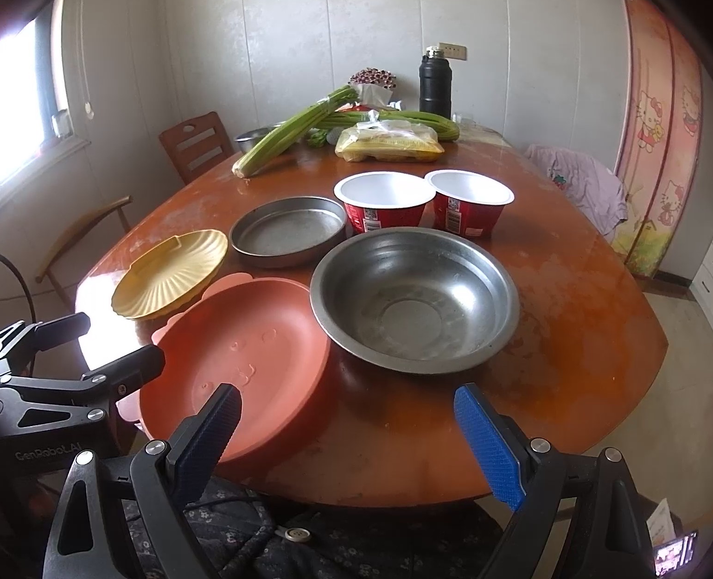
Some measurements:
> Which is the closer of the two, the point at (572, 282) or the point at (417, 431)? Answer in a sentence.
The point at (572, 282) and the point at (417, 431) differ in depth, and the closer of them is the point at (417, 431).
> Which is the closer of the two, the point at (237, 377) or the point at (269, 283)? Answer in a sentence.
The point at (237, 377) and the point at (269, 283) differ in depth, and the closer of them is the point at (237, 377).
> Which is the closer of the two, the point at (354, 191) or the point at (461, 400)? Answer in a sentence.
The point at (354, 191) and the point at (461, 400) differ in depth, and the closer of them is the point at (461, 400).
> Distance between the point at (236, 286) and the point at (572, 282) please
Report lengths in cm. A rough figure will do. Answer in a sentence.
The Euclidean distance from the point at (236, 286) to the point at (572, 282) measures 34 cm.
